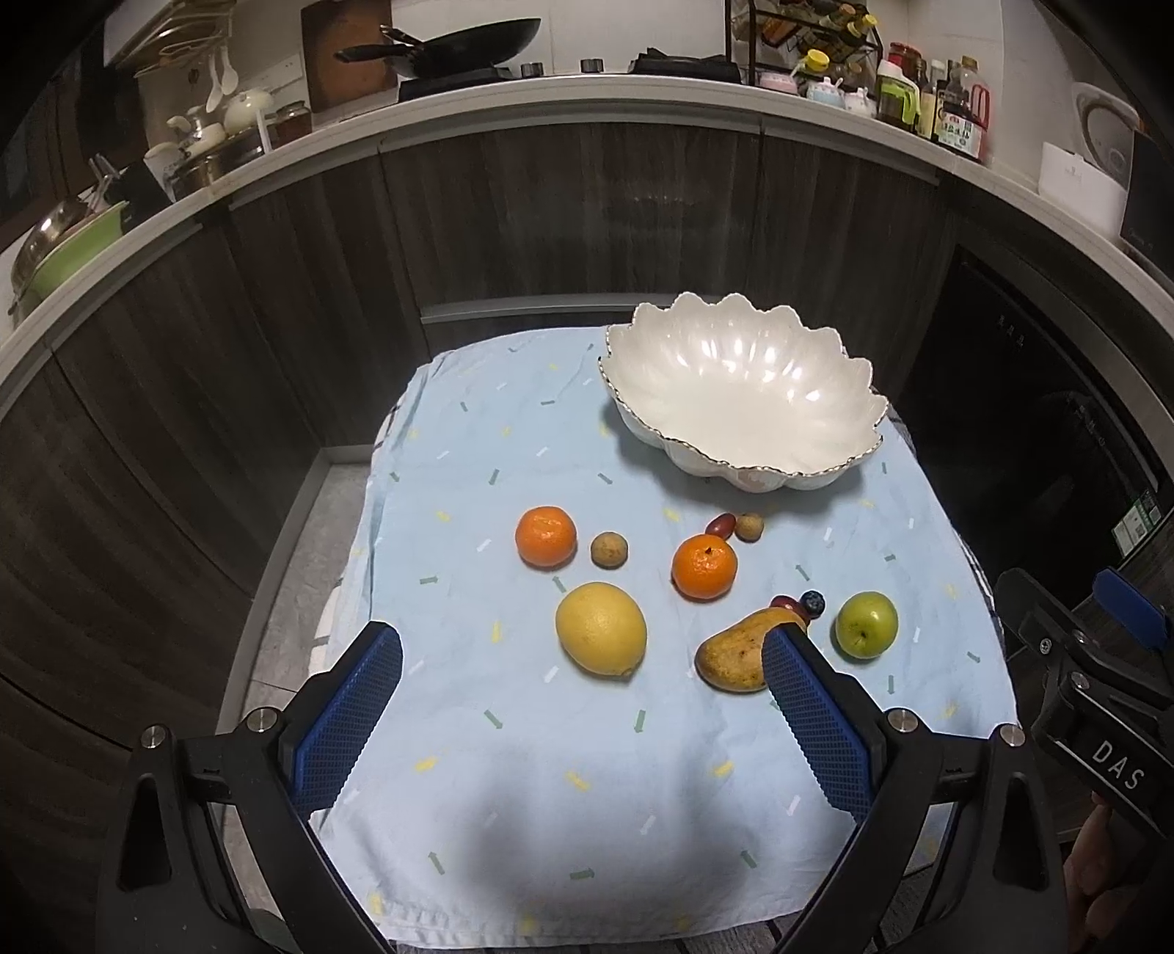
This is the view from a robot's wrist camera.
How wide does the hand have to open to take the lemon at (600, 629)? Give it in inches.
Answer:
2.5 in
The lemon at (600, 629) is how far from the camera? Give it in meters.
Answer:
0.257 m
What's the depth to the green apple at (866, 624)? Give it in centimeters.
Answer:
25.2 cm
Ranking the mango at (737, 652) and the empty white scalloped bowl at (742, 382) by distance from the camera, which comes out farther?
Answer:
the empty white scalloped bowl
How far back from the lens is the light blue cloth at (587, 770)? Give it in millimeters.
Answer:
242 mm
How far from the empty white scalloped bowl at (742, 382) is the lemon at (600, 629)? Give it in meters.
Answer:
0.343 m
